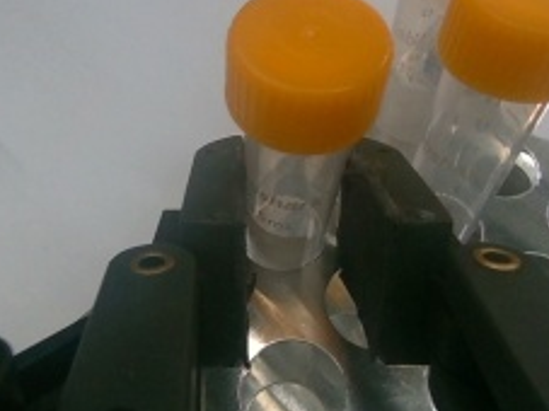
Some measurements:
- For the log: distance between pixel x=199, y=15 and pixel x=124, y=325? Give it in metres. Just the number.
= 0.230
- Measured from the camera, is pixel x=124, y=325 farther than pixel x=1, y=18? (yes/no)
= No.
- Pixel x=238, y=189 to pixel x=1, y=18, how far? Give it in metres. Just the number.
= 0.237
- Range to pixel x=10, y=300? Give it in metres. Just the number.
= 0.178
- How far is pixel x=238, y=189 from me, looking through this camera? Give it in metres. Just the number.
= 0.084
